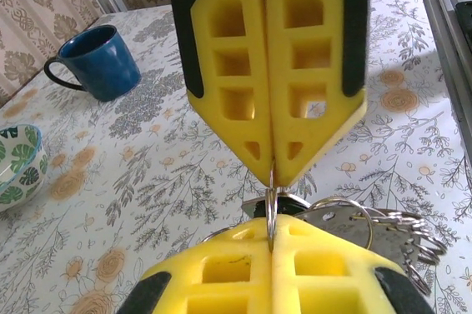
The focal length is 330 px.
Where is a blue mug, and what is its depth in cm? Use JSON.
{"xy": [97, 56], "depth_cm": 44.5}
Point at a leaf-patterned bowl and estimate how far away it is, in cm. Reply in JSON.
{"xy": [17, 139], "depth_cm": 40.7}
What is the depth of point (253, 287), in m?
0.06
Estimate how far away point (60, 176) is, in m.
0.40
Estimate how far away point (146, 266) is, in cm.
28.7
